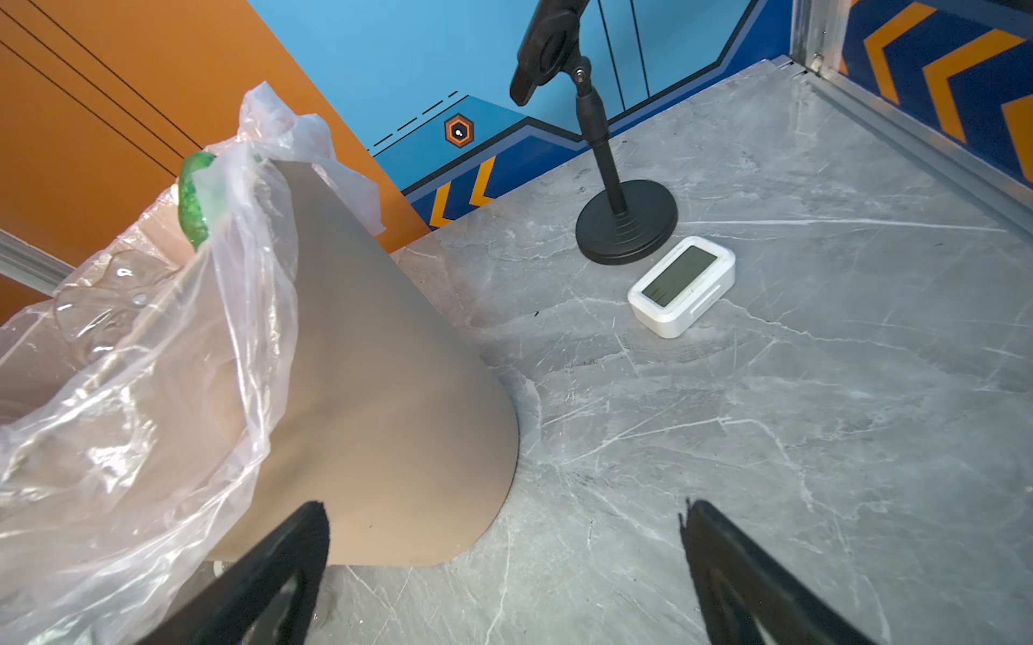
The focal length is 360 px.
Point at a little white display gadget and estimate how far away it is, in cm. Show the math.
Location: (690, 278)
Edge pixels: (643, 323), (723, 247)
Span in the image = sqrt((723 - 643)**2 + (323 - 247)**2) = 110 px
True span ~ 9.3 cm
Depth = focal length * true span / span in the image = 360 * 9.3 / 110 = 30.4 cm
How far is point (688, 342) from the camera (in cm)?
32.3
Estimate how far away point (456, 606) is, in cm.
29.9
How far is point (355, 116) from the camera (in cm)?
51.0
